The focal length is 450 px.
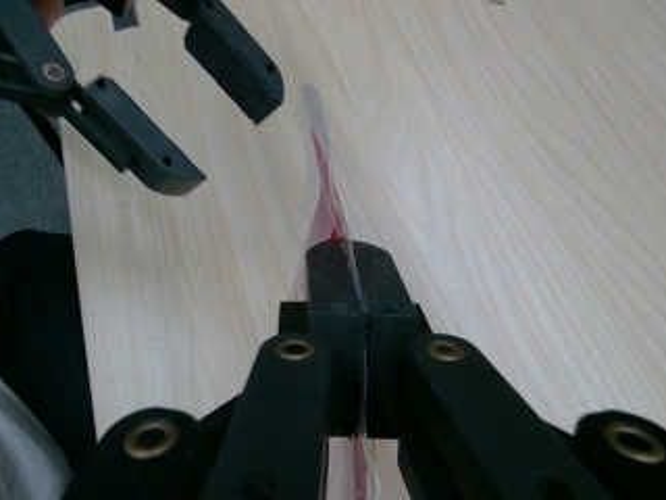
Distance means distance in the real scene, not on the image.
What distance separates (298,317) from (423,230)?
240 mm

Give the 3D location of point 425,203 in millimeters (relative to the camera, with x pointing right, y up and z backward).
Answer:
(64, 33, -321)

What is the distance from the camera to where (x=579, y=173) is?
0.334 meters

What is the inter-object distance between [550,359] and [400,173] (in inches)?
6.09

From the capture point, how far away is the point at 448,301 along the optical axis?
11.63 inches

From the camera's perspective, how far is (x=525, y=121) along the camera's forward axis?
1.147ft

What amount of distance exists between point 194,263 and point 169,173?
0.590ft

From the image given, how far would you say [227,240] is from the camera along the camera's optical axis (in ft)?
1.005

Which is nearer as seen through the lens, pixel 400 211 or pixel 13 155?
pixel 400 211

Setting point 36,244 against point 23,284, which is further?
point 36,244

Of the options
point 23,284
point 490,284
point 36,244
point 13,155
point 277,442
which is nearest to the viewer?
point 277,442

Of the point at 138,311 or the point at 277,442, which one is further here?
the point at 138,311

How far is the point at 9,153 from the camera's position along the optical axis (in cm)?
102.5

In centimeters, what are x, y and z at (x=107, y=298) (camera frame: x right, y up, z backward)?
(-14.9, -3.2, -28.8)

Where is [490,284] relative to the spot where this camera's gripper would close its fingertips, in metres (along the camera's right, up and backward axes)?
(0.100, -0.016, -0.188)

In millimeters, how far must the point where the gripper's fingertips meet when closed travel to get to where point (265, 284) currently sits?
189

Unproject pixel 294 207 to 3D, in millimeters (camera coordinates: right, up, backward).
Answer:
(-27, 30, -317)

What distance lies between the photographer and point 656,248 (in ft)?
1.029

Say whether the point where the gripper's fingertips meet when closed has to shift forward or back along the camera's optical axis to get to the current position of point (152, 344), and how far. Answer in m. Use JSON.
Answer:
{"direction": "forward", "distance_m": 0.166}

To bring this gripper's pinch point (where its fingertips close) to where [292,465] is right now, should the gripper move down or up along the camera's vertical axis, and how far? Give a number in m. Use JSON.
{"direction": "down", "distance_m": 0.017}

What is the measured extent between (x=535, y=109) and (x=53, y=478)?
1.449ft

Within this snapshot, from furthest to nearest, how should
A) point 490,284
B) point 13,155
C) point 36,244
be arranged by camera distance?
point 13,155 > point 36,244 > point 490,284

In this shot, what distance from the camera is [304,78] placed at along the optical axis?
361mm

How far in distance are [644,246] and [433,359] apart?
31.1 centimetres

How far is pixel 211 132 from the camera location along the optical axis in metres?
0.339

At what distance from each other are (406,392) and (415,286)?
0.746 feet

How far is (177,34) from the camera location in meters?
0.376
